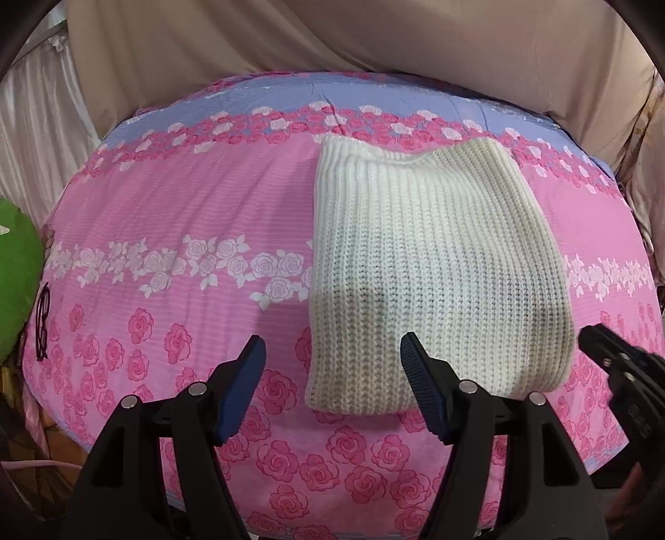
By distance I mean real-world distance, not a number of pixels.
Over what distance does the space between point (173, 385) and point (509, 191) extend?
1.165 feet

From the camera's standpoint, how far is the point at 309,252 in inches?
9.71

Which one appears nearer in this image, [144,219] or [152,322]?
[152,322]

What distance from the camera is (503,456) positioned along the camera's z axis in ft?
0.477

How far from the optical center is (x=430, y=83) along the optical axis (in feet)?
1.541

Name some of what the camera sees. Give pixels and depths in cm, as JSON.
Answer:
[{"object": "folded white knit garment", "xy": [432, 283], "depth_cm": 15.8}, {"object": "pink rose-print bed cover", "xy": [166, 249], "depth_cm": 24.9}]

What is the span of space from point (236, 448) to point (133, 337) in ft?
0.503

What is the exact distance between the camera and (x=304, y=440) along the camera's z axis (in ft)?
0.547

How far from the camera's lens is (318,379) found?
15.4 centimetres

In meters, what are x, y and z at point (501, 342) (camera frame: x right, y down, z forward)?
(0.122, 0.051, 0.150)

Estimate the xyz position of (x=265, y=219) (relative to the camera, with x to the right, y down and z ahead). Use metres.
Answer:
(-0.070, -0.054, 0.265)

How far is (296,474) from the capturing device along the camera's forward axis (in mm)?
151

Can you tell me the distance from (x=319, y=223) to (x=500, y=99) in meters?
0.619

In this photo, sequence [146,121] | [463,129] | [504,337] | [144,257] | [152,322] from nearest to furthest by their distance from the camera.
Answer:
[504,337] < [152,322] < [144,257] < [463,129] < [146,121]

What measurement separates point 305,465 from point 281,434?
3.2 centimetres

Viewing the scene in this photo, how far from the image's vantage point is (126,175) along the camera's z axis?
33.0 cm

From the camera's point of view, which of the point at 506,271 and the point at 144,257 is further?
the point at 144,257

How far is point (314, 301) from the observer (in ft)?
0.554
